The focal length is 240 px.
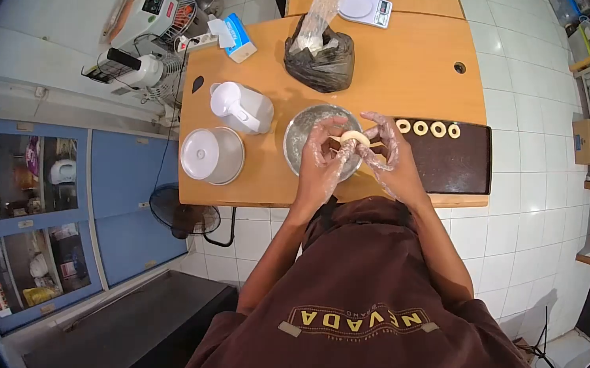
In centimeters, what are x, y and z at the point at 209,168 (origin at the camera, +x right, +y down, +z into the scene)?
(-28.2, -5.0, 76.1)

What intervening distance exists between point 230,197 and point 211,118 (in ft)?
1.054

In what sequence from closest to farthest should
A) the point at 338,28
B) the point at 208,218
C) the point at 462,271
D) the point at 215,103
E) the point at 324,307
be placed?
1. the point at 324,307
2. the point at 462,271
3. the point at 215,103
4. the point at 338,28
5. the point at 208,218

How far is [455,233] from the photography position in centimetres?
129.6

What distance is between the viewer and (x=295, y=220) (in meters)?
0.375

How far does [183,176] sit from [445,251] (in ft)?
3.042

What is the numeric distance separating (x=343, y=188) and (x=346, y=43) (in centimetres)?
46.8

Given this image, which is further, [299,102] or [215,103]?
[299,102]

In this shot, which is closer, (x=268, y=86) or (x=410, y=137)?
(x=410, y=137)

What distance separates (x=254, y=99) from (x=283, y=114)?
0.149 m

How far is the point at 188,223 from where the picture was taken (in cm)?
148.7

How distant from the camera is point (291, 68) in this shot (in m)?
0.751

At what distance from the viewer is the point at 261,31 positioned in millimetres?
805

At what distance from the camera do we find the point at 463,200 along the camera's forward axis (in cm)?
66.6

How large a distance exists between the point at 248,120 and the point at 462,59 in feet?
2.532

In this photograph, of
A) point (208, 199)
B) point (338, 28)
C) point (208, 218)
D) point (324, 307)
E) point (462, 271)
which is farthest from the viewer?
point (208, 218)

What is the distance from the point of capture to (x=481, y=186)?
642mm

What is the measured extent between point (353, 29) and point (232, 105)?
50.6 centimetres

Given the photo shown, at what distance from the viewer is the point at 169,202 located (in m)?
1.380

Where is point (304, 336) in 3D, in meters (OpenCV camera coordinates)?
(0.004, 0.154, 0.211)

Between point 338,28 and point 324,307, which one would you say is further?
point 338,28

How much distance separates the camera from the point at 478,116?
630 millimetres

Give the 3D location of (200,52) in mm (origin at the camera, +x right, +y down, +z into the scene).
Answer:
(-414, -542, 857)
